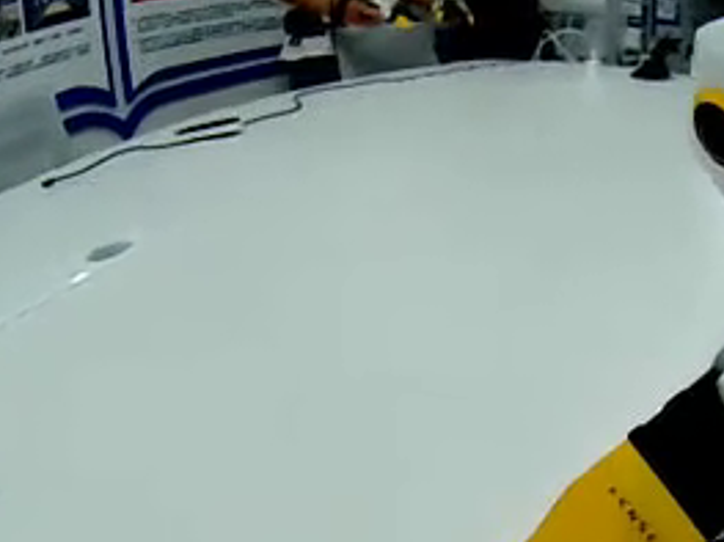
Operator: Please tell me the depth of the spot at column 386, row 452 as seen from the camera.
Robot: about 21.4 centimetres
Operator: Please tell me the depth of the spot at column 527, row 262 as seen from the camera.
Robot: about 34.7 centimetres
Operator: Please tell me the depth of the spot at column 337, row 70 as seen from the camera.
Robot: about 157.1 centimetres
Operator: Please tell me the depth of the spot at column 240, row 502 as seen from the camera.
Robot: about 19.9 centimetres
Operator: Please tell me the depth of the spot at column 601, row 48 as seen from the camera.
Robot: about 222.5 centimetres
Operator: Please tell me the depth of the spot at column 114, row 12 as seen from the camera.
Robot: about 200.3 centimetres
